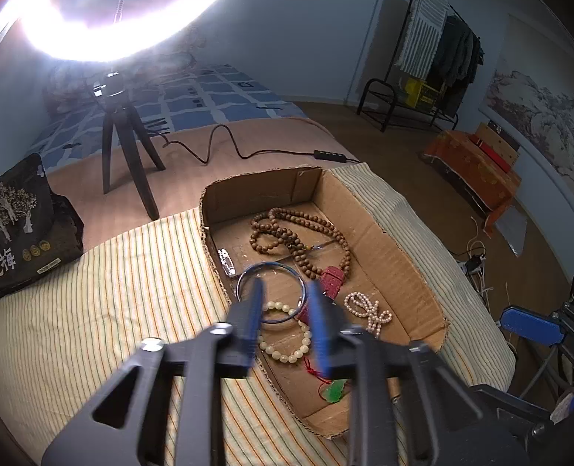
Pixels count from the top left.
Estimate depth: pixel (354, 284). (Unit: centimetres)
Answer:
Estimated at 25.7 cm.
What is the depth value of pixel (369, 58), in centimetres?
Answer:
150.1 cm, roughly.
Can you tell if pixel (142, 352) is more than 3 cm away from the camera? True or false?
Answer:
true
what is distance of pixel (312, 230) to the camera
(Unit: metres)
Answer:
It's 0.294 m away.
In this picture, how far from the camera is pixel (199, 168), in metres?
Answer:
Maybe 0.357 m.
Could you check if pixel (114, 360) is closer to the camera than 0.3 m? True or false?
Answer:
true
